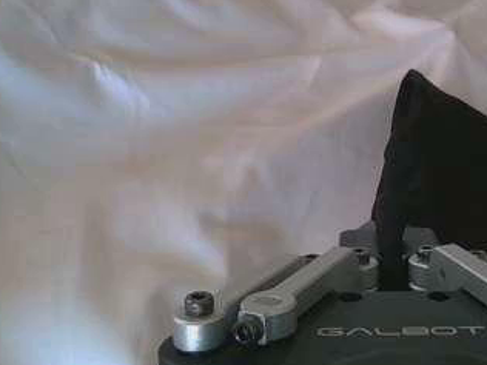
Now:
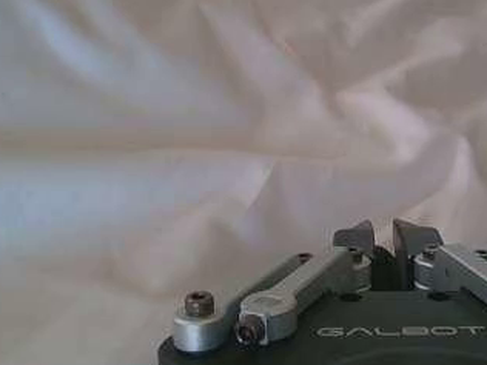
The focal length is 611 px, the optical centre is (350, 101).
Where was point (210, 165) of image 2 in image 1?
[282, 63]
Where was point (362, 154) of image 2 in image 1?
[376, 48]
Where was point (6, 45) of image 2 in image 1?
[152, 12]
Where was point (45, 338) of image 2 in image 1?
[226, 145]
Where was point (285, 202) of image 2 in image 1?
[332, 78]
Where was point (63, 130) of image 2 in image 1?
[196, 54]
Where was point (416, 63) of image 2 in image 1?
out of view
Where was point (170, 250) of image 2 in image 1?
[273, 106]
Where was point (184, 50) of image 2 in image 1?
[246, 1]
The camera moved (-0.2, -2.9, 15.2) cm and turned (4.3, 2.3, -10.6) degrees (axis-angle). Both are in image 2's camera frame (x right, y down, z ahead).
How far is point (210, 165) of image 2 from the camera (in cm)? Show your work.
Match in image 1: (282, 63)
Lens distortion: small
Corrected for the turn = (282, 63) rotated by (-4.3, -2.3, 10.6) degrees = (261, 94)
Shift in y = 94 - 165 = -71 px
Pixels from centre = 94 - 101 = -7 px
Depth = (focal length * move down - pixels from centre * move ahead) / shift = (611 * (-2.9) - (-7) * 15.2) / (-71) = (-1771.9 - (-106.4)) / (-71) = -1665.5 / (-71) = 23.5 cm
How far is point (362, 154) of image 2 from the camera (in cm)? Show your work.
Match in image 1: (376, 48)
Lens distortion: small
Corrected for the turn = (376, 48) rotated by (-4.3, -2.3, 10.6) degrees = (357, 97)
Shift in y = 97 - 154 = -57 px
Pixels from centre = 97 - 101 = -4 px
Depth = (focal length * move down - pixels from centre * move ahead) / shift = (611 * (-2.9) - (-4) * 15.2) / (-57) = (-1771.9 - (-60.8)) / (-57) = -1711.1 / (-57) = 30.0 cm
